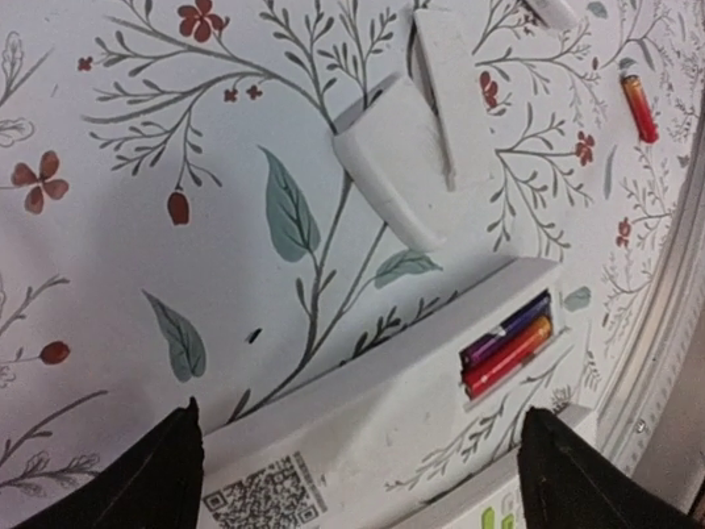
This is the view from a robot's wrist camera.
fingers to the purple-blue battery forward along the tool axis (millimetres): 41
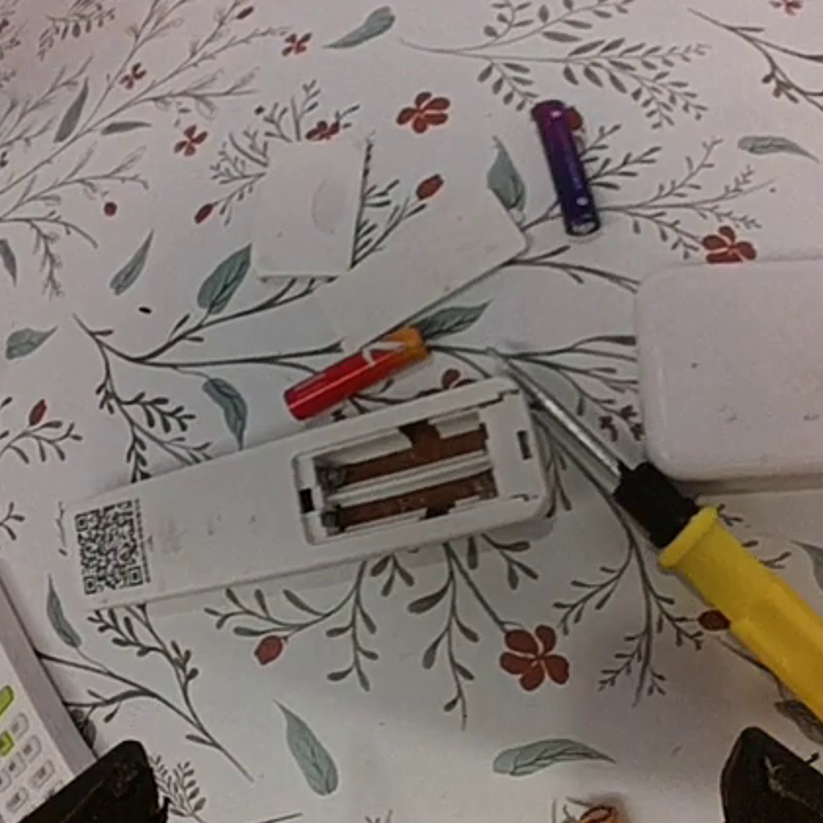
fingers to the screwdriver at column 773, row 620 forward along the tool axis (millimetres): 45
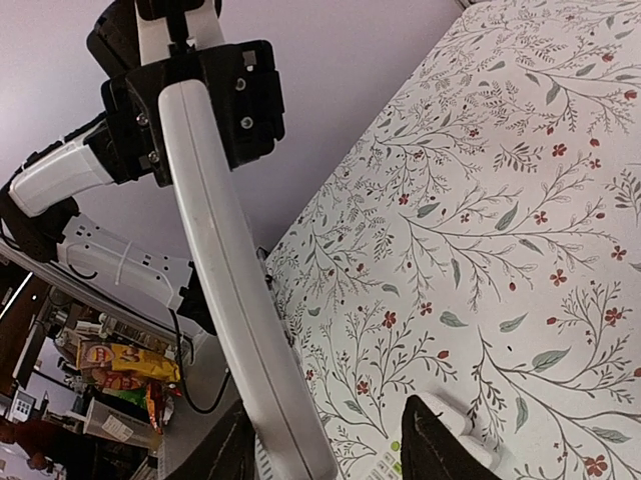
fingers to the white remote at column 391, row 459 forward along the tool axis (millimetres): 76
